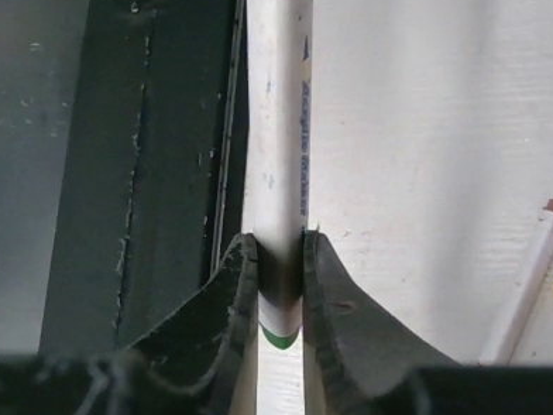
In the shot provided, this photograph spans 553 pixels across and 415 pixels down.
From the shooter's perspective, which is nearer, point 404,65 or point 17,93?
point 404,65

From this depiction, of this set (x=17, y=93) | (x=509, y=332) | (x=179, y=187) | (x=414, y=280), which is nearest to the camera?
(x=509, y=332)

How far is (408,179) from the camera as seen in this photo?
347 millimetres

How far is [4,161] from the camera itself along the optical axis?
0.489 m

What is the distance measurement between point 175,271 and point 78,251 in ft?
0.278

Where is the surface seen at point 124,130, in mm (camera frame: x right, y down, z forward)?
(-109, -56, 440)

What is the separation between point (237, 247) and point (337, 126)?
25.1 centimetres

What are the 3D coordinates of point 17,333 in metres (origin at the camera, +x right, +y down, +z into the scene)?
(-0.191, 0.093, 0.458)

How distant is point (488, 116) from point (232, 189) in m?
0.165

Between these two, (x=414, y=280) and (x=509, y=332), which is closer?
(x=509, y=332)

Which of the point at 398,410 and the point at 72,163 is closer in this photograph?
the point at 398,410

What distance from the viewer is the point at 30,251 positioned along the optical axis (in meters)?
0.463

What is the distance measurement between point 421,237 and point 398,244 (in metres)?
0.013

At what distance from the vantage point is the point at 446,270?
0.332 metres

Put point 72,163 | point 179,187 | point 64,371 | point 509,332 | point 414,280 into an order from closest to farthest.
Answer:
1. point 64,371
2. point 509,332
3. point 414,280
4. point 179,187
5. point 72,163

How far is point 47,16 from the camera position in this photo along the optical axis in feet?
1.611

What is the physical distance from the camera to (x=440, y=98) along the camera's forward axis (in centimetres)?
34.5

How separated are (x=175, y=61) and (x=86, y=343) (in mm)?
206

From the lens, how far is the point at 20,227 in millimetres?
471

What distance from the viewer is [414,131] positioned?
0.349m

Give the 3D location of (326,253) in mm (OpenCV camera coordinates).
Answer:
(10, 9, 127)

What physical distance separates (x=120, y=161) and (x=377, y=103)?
0.190 metres

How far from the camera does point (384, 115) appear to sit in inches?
14.10
